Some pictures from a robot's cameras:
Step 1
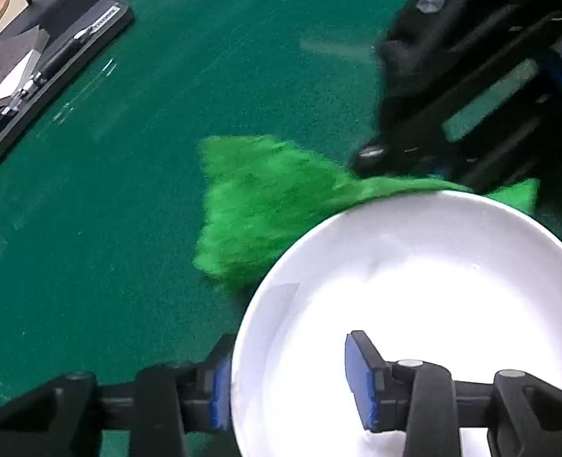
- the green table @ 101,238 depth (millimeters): 272
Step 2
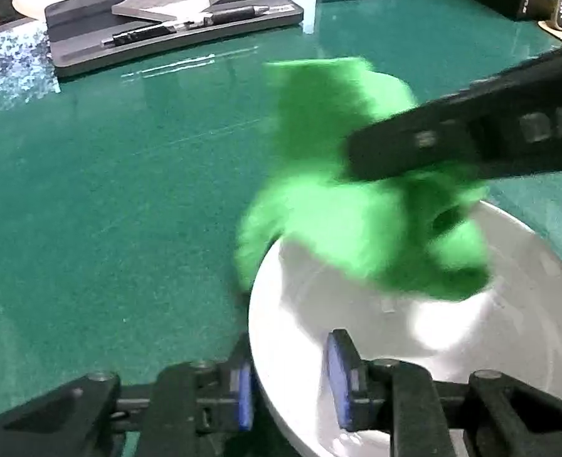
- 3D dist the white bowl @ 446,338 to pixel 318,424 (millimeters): 63
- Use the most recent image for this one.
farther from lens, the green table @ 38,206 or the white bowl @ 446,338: green table
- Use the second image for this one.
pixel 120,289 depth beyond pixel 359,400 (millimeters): 100
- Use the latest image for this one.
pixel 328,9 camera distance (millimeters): 433
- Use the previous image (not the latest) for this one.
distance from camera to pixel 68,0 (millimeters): 412
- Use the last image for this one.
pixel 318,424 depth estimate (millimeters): 135
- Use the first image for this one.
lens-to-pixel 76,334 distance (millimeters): 246
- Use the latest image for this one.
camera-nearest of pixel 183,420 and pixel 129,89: pixel 183,420
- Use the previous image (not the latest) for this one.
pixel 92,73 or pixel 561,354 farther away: pixel 92,73
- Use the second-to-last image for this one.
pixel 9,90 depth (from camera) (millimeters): 348
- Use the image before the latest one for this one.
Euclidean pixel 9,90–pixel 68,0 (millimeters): 134
